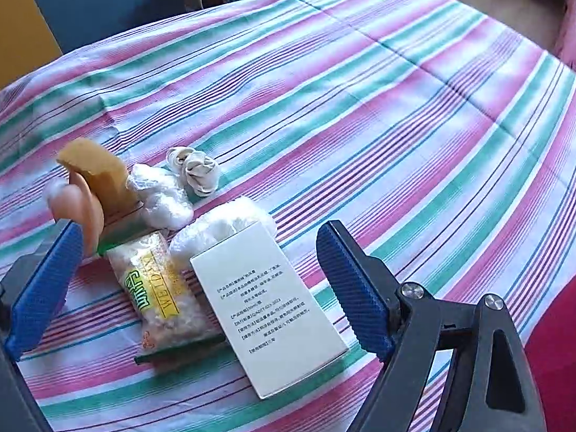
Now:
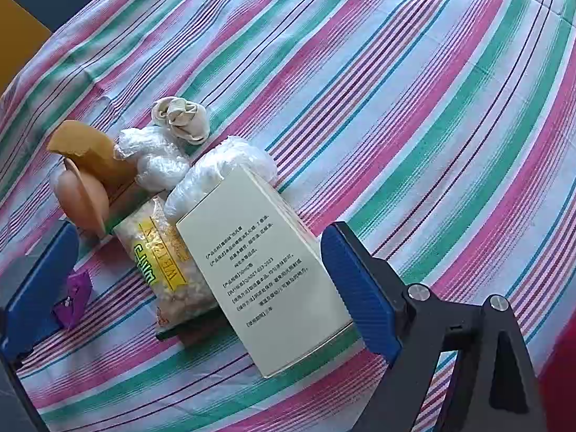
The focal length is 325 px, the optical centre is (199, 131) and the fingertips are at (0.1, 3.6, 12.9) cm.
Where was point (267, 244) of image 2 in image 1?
[276, 287]
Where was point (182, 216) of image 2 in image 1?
[193, 253]
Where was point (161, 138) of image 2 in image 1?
[174, 181]
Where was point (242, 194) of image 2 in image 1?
[258, 245]
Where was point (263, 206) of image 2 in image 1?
[276, 257]
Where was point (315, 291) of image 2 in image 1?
[313, 328]
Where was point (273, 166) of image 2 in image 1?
[275, 229]
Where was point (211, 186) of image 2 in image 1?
[224, 233]
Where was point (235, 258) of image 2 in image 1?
[245, 295]
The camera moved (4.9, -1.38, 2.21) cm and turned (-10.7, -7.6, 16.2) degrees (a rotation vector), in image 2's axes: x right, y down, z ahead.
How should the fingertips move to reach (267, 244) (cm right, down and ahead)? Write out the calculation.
Same point in image 1: (276, 287)
Lens distortion: too large to triangulate
Depth ≈ 13.5 cm
Right of the camera ≈ 3.0 cm
Down from the camera ≈ 5.0 cm
From the fingertips = (right, down, depth) − fingertips = (3.0, 5.0, 13.5) − (0.1, 3.6, 12.9) = (2.9, 1.4, 0.6) cm
Would closing now pinch that exact spot? maybe
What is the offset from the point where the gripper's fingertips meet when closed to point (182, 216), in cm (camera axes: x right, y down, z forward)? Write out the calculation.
Same point in image 1: (193, 253)
Lens distortion: small
Without the rotation = (193, 253) rotated by (10.7, 7.6, -16.2) degrees = (260, 180)
Shift in x = 260 − 182 = 78 px
Pixels from centre = 260 − 199 = 61 px
Depth = (focal length × move right − pixels from centre × move ahead) ÷ shift = (325 × 4.9 − 61 × 2.21) ÷ 78 = (1592.5 − 134.81) ÷ 78 = 1457.69 ÷ 78 = 18.7 cm
Right of the camera = (x − centre x) × depth ÷ focal length = (182 − 199) × 18.7 ÷ 325 = -1.0 cm
Down from the camera = (y − centre y) × depth ÷ focal length = (216 − 131) × 18.7 ÷ 325 = 4.9 cm
From the fingertips = (right, down, depth) − fingertips = (-1.0, 4.9, 18.7) − (0.1, 3.6, 12.9) = (-1.1, 1.3, 5.8) cm
Would closing now pinch that exact spot? no
